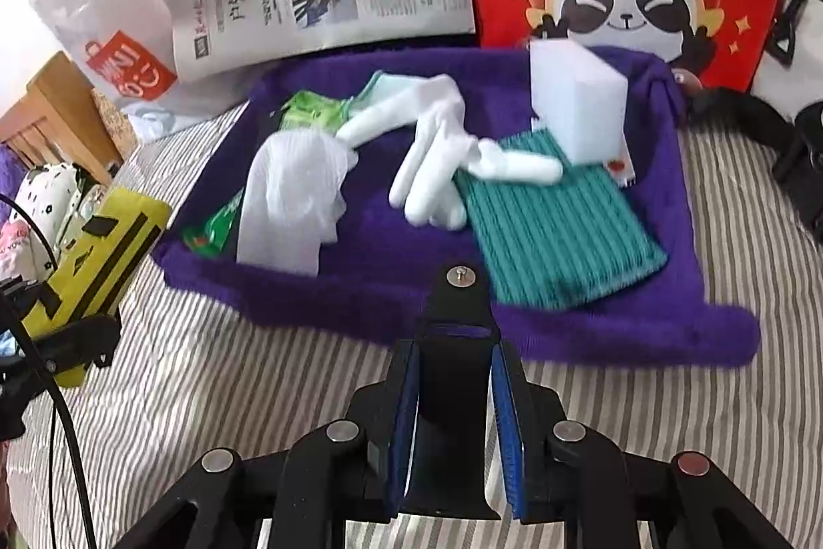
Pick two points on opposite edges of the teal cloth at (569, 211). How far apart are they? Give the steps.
True size ≈ 8.5 cm
Edge pixels: (478, 244), (623, 193)
Size in pixels = √((623 − 478)² + (244 − 193)²) = 154 px
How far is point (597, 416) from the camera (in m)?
0.180
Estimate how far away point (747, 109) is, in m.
0.247
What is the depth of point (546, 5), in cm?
25.4
